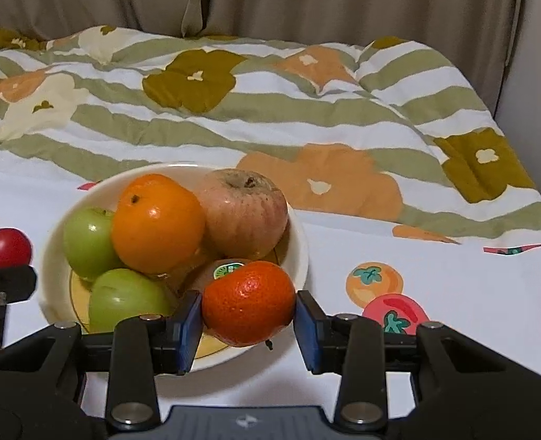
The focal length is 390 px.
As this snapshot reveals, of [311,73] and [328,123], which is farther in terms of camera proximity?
[311,73]

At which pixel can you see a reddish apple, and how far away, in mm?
[245, 210], 257 mm

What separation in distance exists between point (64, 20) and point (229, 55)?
884mm

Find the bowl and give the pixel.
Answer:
[295, 226]

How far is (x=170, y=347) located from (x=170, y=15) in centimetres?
123.9

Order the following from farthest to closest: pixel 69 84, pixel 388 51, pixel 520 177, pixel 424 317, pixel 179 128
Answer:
pixel 388 51, pixel 69 84, pixel 179 128, pixel 520 177, pixel 424 317

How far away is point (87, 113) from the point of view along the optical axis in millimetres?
791

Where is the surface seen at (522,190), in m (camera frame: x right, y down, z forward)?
(0.459, -0.049, 0.600)

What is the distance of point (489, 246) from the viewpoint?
1.740ft

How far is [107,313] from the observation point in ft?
0.696

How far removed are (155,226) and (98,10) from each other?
1.328 metres

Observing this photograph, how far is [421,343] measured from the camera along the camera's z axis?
0.282 ft

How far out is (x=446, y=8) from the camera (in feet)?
3.489

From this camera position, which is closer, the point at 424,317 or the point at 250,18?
the point at 424,317

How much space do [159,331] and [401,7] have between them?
51.63 inches

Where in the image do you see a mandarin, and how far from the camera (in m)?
(249, 301), 0.129 m

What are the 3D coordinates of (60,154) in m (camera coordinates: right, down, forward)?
(-0.434, -0.134, 0.720)

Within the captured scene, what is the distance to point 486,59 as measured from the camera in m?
1.111

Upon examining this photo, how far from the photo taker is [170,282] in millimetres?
249

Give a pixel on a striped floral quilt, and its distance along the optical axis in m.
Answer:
(187, 95), 0.864 m

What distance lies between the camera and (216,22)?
113.9 cm
